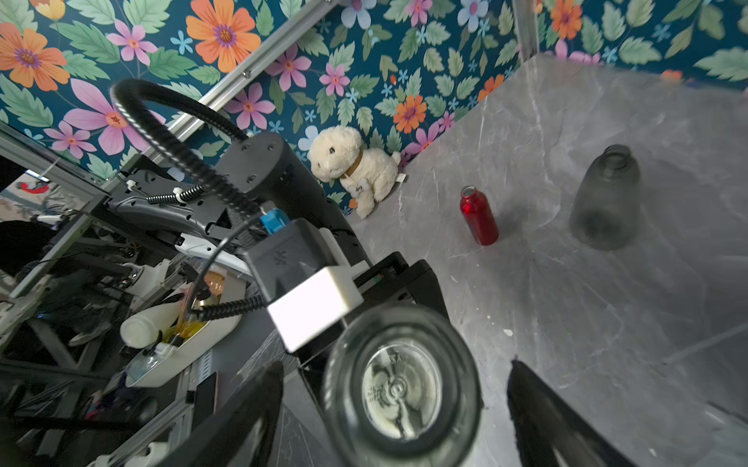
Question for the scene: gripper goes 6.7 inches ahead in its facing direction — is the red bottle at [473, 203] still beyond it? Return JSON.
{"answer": true}
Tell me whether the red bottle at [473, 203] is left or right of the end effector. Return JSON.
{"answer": "right"}
